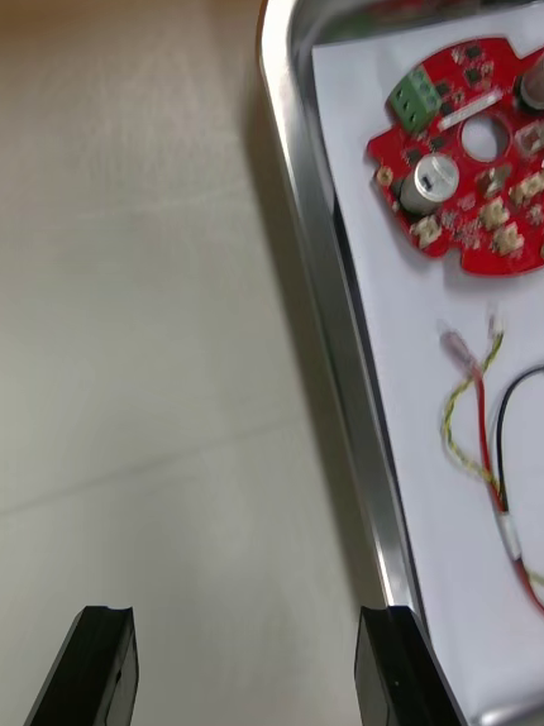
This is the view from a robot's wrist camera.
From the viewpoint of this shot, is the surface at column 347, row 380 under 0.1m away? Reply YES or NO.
NO
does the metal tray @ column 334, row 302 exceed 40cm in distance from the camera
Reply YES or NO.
NO
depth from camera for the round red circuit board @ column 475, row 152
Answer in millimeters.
185mm
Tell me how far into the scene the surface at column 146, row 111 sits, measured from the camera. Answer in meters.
0.176m
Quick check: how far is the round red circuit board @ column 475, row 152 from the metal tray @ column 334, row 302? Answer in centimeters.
7.7cm
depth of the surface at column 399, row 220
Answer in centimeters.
18.4cm
